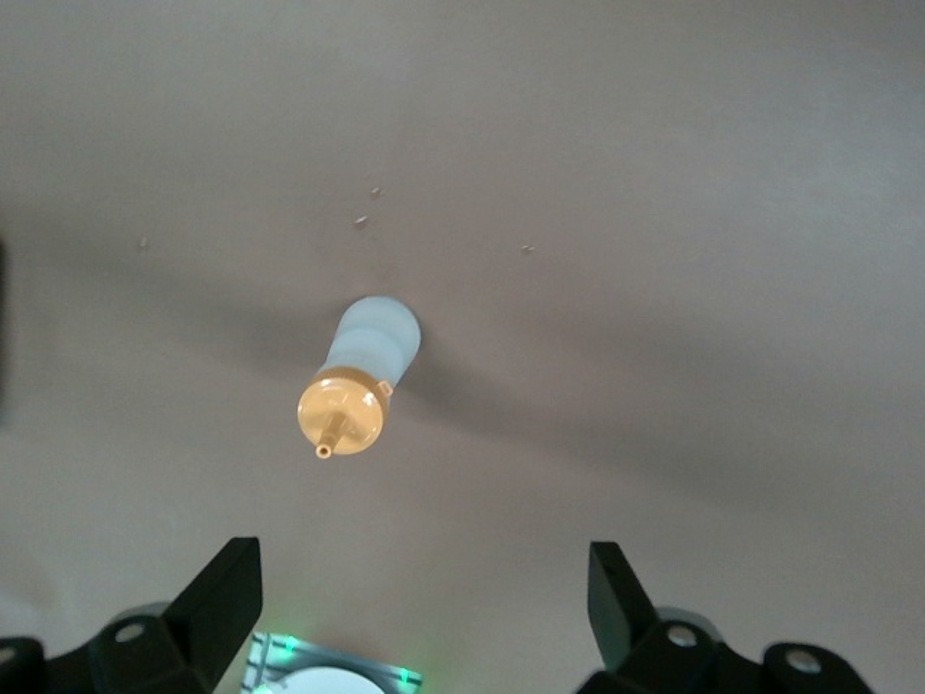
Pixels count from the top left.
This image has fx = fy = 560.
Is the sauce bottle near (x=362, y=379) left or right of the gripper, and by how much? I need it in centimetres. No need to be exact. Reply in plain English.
Best guess: 5 cm left.
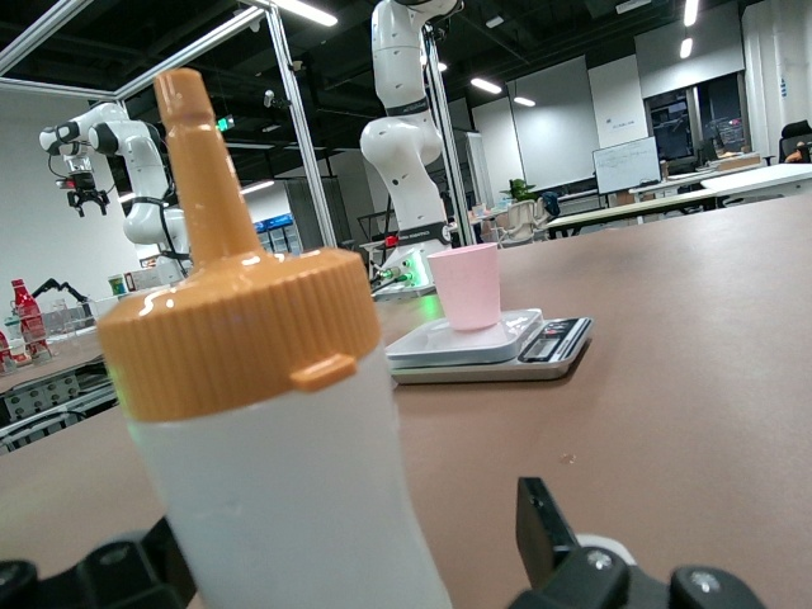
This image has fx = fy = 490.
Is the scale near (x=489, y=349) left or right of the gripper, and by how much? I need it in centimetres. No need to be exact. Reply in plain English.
Best guess: 9 cm right.
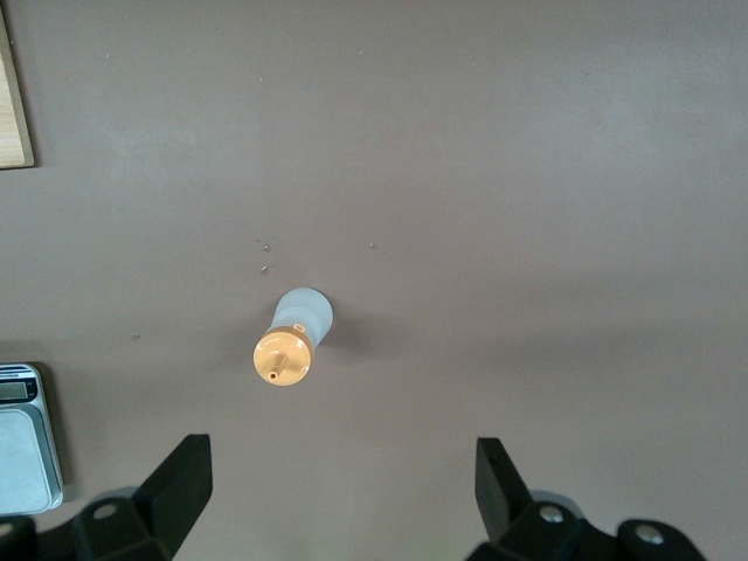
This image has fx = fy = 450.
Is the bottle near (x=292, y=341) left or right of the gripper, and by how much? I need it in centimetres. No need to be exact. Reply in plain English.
Best guess: 6 cm left.
